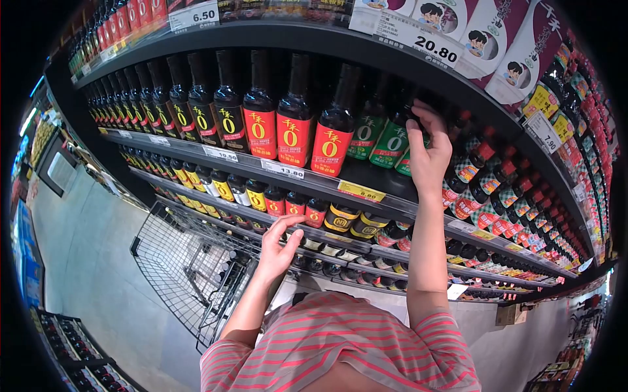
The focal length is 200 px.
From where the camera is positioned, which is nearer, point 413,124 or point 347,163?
point 413,124

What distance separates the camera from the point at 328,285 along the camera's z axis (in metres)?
1.350

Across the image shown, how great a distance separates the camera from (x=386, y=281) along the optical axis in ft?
3.592

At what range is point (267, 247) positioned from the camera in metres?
0.360

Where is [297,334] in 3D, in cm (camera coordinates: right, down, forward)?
(-3.0, 19.3, 25.9)

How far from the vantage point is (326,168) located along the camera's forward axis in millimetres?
372

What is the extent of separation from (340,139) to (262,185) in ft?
0.982

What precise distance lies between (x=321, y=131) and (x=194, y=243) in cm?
101.2

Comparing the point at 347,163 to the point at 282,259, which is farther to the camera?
the point at 347,163

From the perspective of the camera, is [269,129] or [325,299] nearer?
[269,129]

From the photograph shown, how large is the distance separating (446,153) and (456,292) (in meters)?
1.187

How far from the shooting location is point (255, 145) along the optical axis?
360 millimetres

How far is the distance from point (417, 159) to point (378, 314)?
25.8cm

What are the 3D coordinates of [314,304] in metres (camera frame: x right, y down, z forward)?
(-0.008, 0.207, 0.390)

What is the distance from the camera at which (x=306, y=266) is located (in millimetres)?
1184

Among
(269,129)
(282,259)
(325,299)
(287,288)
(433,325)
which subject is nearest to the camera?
(433,325)

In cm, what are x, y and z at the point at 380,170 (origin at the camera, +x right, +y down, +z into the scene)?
(14.7, -8.6, 44.6)

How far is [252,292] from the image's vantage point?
358mm

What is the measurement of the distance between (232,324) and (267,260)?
170 millimetres

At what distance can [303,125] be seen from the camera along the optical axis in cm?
29.9

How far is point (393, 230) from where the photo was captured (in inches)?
22.41

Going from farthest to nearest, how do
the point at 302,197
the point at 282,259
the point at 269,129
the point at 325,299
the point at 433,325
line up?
the point at 302,197 > the point at 325,299 > the point at 282,259 > the point at 269,129 > the point at 433,325

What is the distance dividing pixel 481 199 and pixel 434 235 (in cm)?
17.4
